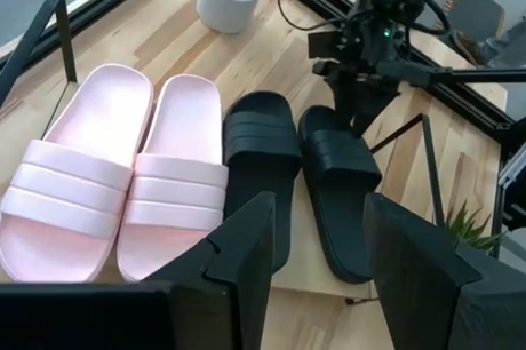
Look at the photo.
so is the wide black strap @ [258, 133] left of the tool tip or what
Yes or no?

Yes

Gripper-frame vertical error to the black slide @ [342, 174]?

13.5 cm down

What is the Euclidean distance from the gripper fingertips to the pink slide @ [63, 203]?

30.7 cm

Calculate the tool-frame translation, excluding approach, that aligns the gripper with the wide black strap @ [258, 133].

5.2 cm to the left; 7.9 cm down

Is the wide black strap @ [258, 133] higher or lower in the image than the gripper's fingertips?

Higher

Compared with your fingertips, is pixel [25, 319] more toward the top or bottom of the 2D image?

Bottom

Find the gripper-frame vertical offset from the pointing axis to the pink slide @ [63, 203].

10.3 cm down

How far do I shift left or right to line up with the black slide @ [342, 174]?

5.1 cm to the right

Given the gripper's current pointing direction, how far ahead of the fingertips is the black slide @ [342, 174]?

32.9 cm

